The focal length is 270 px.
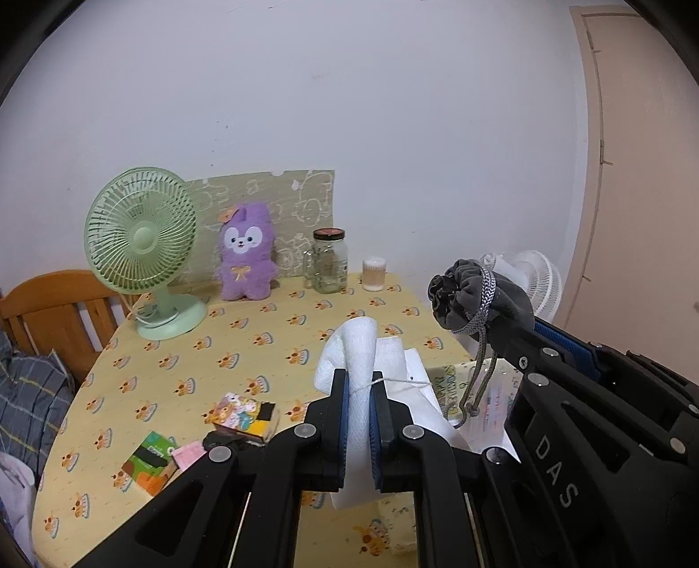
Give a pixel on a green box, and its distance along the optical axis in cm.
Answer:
(149, 461), 19.4 cm

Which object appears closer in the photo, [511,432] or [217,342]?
[511,432]

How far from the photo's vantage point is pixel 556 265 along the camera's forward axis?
3.153 ft

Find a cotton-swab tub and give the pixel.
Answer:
(373, 274)

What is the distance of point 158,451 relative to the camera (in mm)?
211

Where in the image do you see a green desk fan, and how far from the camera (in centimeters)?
[142, 245], 33.8 centimeters

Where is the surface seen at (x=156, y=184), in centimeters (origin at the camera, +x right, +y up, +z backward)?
(-30.6, 16.6, -33.7)

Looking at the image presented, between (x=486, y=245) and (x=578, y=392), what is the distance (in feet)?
2.919

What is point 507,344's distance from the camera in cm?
10.5

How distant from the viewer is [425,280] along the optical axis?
0.833m

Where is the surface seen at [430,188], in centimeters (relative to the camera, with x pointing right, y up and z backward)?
(22.5, 27.3, -71.8)

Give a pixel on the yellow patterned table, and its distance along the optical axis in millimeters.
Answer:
(245, 347), 440 millimeters

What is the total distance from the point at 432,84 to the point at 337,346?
0.784 metres

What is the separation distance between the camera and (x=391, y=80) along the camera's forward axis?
0.569 m

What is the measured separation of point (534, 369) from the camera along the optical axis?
8.1cm

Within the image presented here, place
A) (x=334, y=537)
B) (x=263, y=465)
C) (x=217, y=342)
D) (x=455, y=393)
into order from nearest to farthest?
(x=263, y=465) < (x=334, y=537) < (x=455, y=393) < (x=217, y=342)

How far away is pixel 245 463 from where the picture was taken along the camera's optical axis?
2.47 inches

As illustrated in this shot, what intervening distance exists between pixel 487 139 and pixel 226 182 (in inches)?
29.58

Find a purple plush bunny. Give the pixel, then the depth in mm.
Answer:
(246, 253), 572 mm

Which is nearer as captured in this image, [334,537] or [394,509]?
[394,509]

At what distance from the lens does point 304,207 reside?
666mm

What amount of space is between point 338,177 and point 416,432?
26.08 inches

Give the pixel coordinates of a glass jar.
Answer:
(329, 260)
